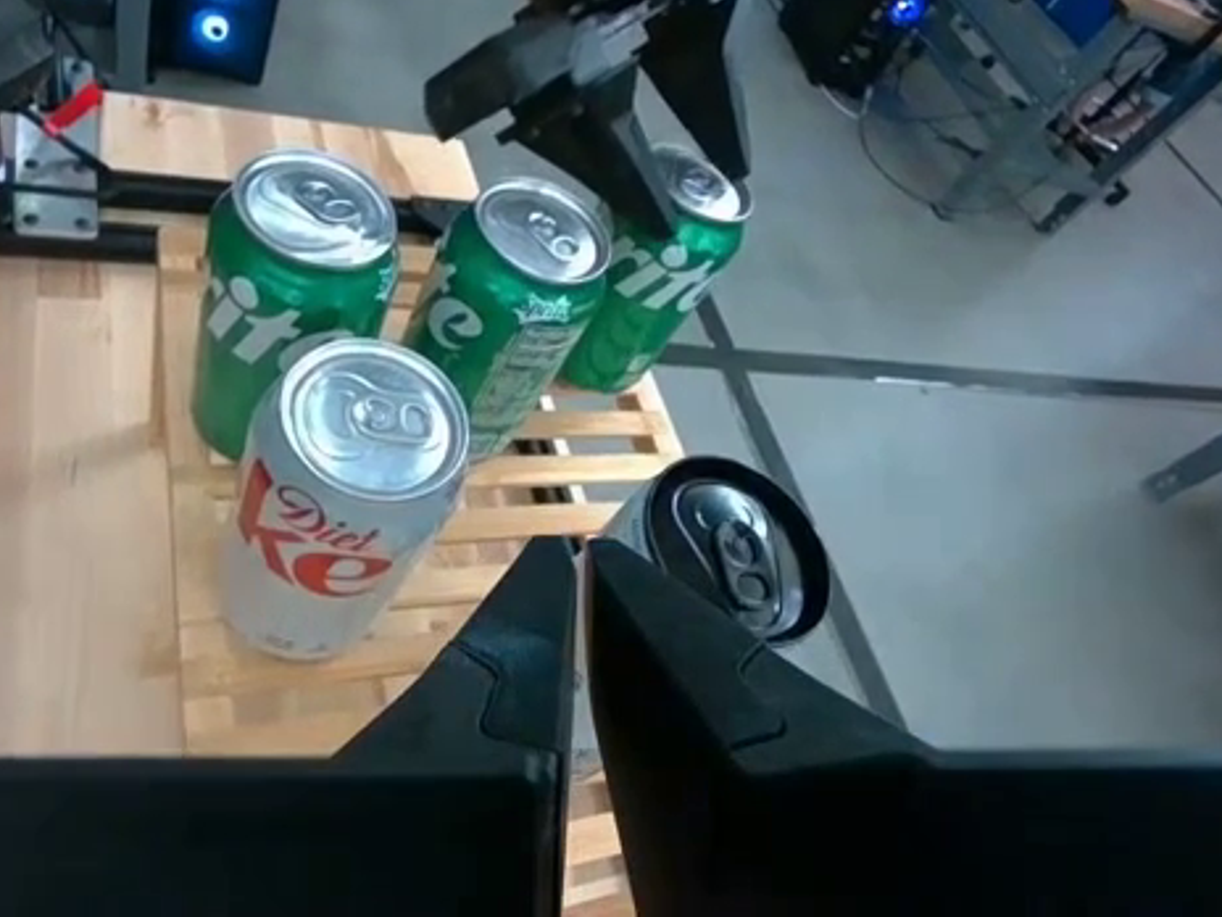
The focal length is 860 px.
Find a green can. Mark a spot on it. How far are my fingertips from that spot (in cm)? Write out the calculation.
Where the fingertips would meet: at (596, 580), depth ≈ 10.9 cm
Green can: at (304, 217), depth ≈ 27.2 cm
Forward = object depth - fingertip depth = 27.2 - 10.9 = 16.3 cm
Right of the fingertips ≈ -7.7 cm
Down from the fingertips ≈ -8.7 cm
Straight-line distance = sqrt(forward^2 + right^2 + down^2) = sqrt(16.3^2 + (-7.7)^2 + (-8.7)^2) = 20.0 cm
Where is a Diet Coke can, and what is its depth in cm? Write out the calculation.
Position in the image: (351, 470)
Opposite edges: (240, 477), (440, 524)
Span in pixels = sqrt((440 - 240)^2 + (524 - 477)^2) = 205 px
Physical span ≈ 5.8 cm
Depth = focal length * physical span / span in pixels = 860 * 5.8 / 205 = 24.3 cm
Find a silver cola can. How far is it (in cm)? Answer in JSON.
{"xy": [709, 520], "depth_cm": 21.9}
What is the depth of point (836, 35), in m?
3.18
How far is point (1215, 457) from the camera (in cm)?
237.7
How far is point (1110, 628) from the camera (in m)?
2.06
